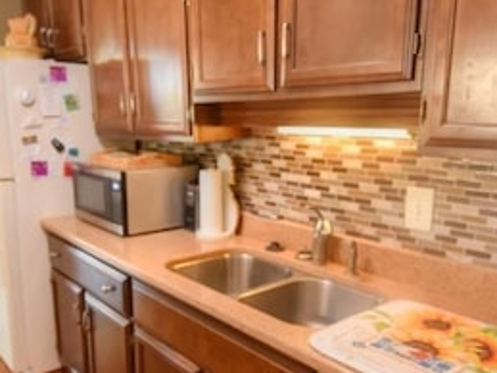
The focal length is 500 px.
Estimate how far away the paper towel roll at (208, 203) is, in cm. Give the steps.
Opposite edges: (212, 167), (209, 239)
Real size ≈ 30.4 cm
Size in pixels = √((212 - 209)² + (239 - 167)²) = 72 px
Depth = focal length · real size / size in pixels = 500 · 30.4 / 72 = 211.1 cm
